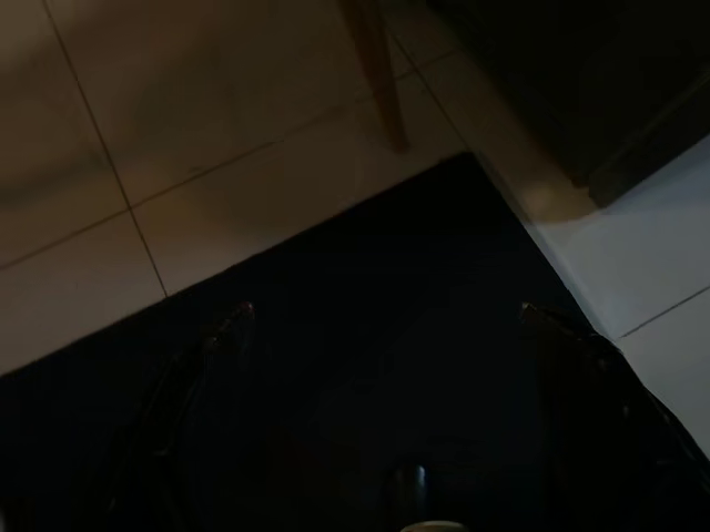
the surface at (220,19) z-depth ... 31.4 inches
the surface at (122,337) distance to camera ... 25.0 inches
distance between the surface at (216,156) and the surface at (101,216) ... 8.0 inches
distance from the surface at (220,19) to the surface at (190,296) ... 20.2 inches
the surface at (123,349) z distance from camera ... 24.8 inches
